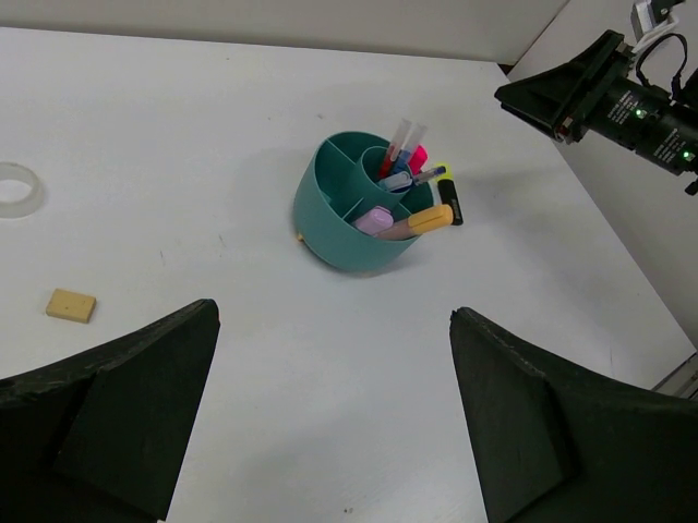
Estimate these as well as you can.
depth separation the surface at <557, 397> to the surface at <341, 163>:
401 mm
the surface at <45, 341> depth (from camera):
354 mm
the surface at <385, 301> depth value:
518 mm
